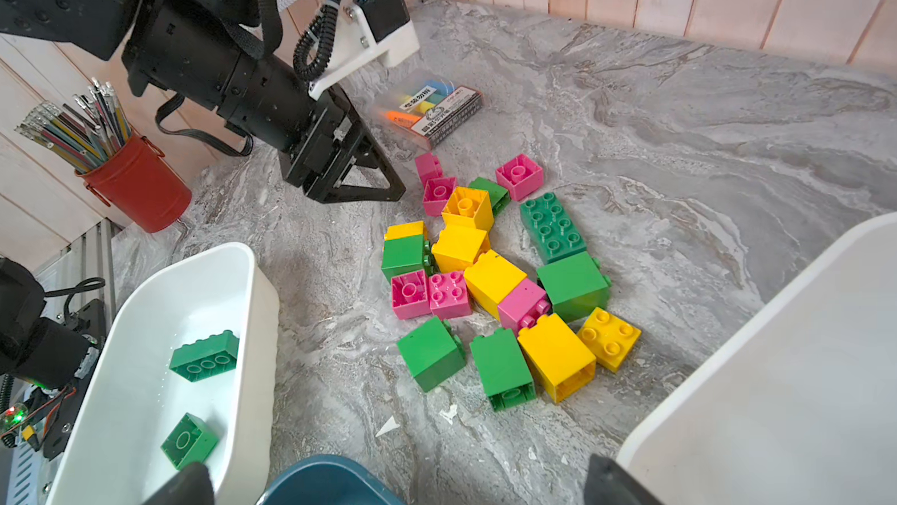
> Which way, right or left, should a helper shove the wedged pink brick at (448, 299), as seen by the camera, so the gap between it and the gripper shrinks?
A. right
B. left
B
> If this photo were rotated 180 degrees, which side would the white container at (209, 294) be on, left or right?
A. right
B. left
A
